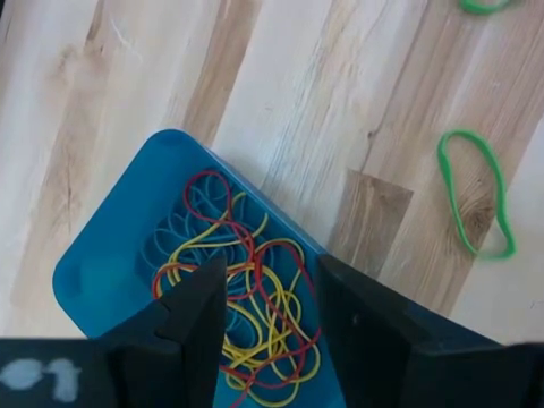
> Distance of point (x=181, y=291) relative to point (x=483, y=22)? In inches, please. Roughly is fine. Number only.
9
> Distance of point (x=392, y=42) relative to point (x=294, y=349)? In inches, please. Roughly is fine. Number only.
8
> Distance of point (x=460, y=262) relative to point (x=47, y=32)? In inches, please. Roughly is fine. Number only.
14
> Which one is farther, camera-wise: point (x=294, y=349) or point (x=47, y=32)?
point (x=47, y=32)
